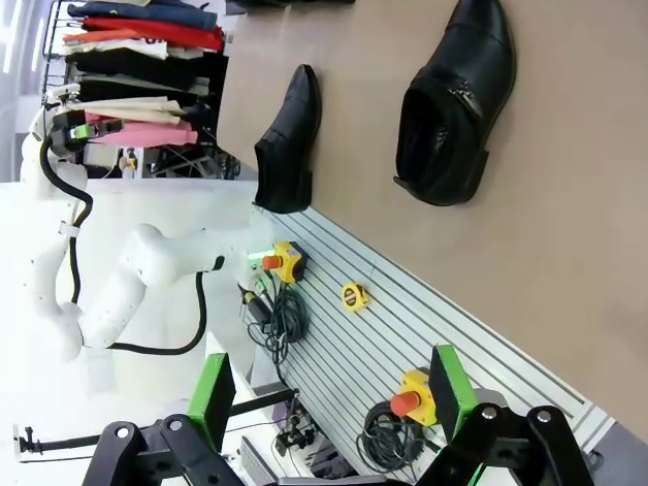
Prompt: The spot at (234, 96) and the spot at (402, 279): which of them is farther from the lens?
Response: the spot at (234, 96)

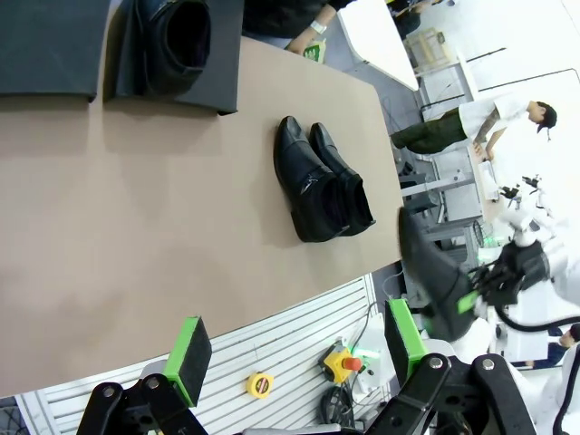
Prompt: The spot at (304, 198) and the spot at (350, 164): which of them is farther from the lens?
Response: the spot at (350, 164)

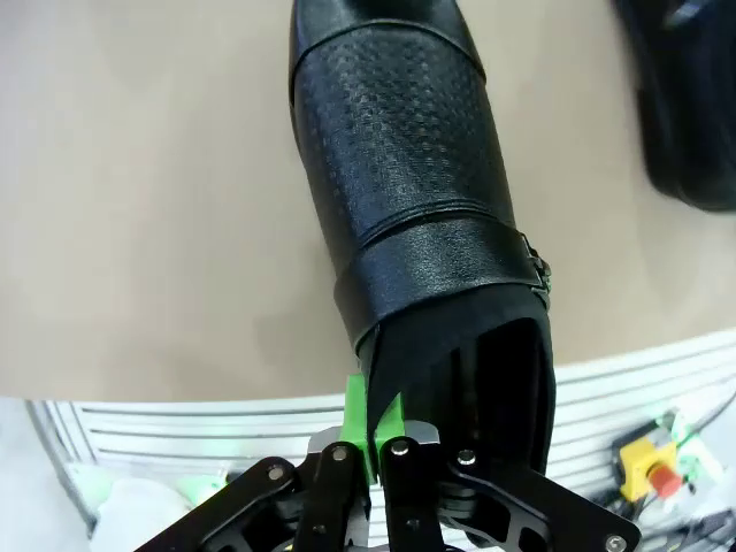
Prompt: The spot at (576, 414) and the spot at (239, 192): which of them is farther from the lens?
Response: the spot at (576, 414)

